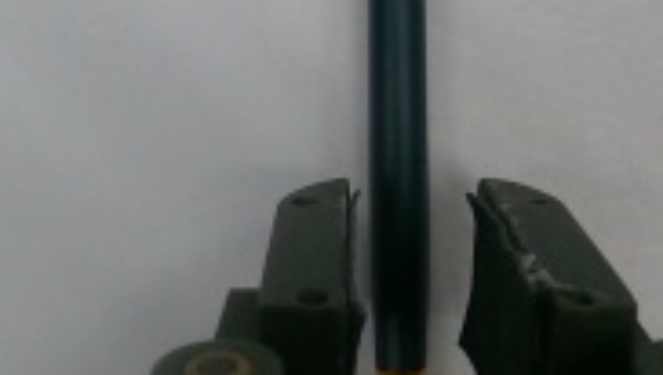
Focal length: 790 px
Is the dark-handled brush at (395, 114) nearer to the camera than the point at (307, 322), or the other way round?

The point at (307, 322) is nearer the lens.

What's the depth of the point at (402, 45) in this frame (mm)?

About 105mm from the camera.

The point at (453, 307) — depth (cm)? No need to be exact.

Close to 11cm.

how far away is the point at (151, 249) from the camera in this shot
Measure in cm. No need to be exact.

Its depth is about 11cm.

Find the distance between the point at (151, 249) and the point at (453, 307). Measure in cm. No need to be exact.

It comes to 4cm.

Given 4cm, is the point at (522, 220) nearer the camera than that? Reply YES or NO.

NO

